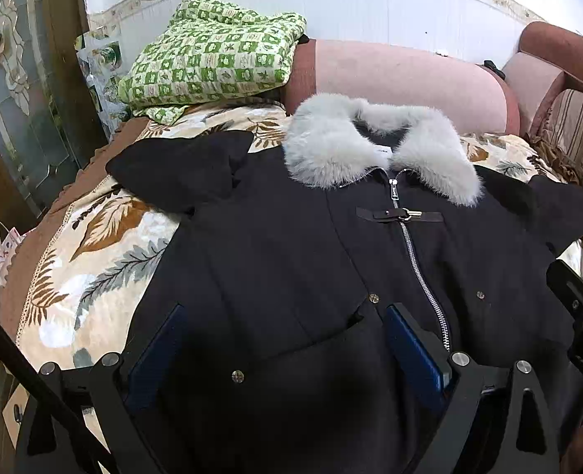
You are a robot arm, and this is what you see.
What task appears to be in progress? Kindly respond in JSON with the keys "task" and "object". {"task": "handling or folding a garment laid out flat", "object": "black coat with a fluffy collar"}
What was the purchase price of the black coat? The price of the coat cannot be determined from the photo.
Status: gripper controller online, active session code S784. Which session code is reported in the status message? S784
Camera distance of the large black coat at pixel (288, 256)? Approximately 248 mm.
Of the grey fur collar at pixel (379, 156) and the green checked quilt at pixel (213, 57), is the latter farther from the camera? Yep.
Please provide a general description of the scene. A black garment with a pale fluffy collar and a diagonal zip is spread out on a cloth with a leaf pattern. Behind it are a green and white patterned item and a pink cushioned form, and dark gripper parts are visible at the lower edges of the picture.
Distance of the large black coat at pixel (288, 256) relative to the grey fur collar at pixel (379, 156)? Approximately 236 mm.
